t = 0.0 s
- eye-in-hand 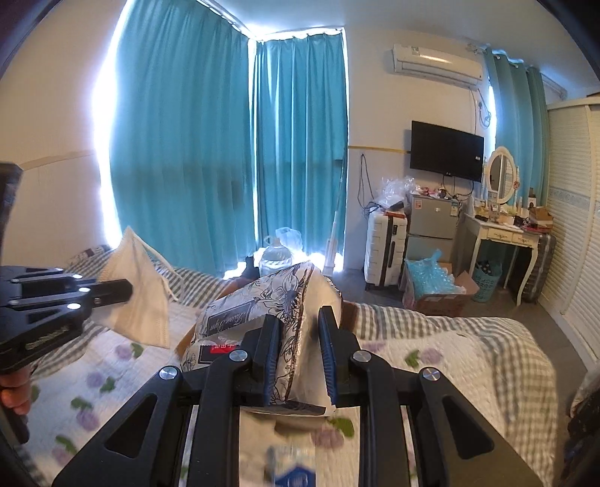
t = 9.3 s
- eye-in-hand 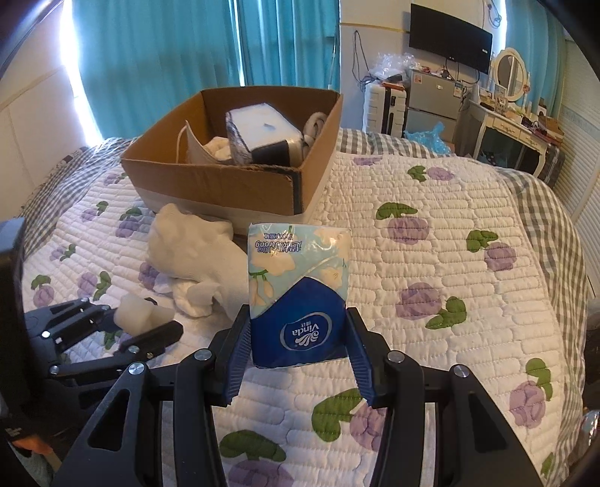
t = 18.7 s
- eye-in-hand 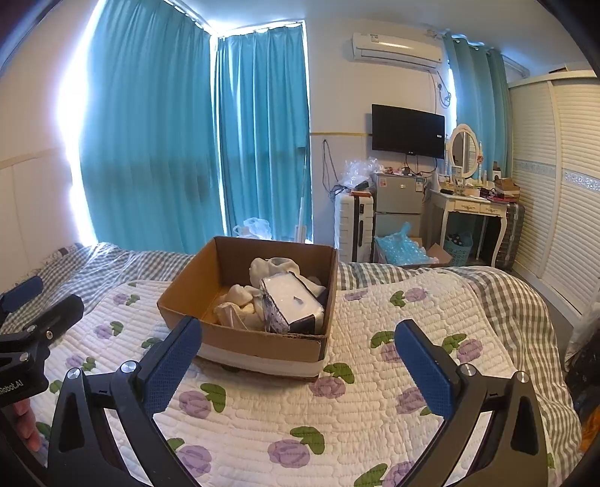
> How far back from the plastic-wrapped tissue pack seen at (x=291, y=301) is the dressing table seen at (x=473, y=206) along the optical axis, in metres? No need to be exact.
1.2 m
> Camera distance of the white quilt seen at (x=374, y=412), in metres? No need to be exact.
0.2 m
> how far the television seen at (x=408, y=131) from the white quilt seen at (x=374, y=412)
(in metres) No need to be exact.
2.1 m
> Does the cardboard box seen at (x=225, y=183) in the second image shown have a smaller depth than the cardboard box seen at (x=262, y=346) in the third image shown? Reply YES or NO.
YES
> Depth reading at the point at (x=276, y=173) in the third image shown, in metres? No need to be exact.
2.1 m
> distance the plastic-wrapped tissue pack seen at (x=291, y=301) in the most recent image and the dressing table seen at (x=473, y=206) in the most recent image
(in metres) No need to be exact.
1.9 m
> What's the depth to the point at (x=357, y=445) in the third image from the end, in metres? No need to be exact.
0.2 m
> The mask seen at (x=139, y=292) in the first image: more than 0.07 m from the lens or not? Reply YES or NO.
YES
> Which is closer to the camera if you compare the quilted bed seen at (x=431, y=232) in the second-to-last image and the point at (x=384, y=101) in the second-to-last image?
the quilted bed seen at (x=431, y=232) in the second-to-last image
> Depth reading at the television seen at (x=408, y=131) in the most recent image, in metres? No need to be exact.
1.7 m
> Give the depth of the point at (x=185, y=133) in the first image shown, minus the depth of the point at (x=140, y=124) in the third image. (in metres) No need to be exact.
0.2 m
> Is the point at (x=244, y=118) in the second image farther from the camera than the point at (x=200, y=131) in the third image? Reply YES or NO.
NO
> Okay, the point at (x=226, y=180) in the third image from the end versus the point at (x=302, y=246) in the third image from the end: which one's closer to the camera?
the point at (x=226, y=180) in the third image from the end
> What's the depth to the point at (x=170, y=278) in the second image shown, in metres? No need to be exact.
0.2 m
